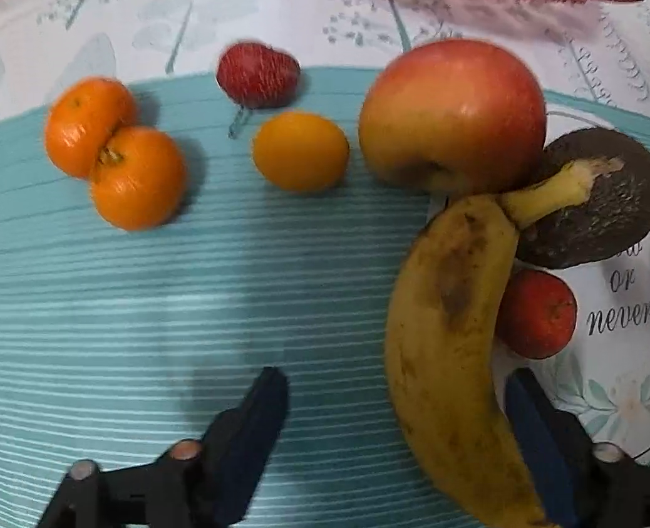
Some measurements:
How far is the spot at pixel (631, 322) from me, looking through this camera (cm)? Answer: Its depth is about 14.7 centimeters.
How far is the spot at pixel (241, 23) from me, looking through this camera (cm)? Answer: Its depth is about 18.5 centimeters.
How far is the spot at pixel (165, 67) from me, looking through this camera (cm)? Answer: Its depth is about 17.4 centimeters.
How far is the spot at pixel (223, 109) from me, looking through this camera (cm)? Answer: Its depth is about 16.7 centimeters.
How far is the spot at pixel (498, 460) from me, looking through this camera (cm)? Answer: Its depth is about 10.0 centimeters.
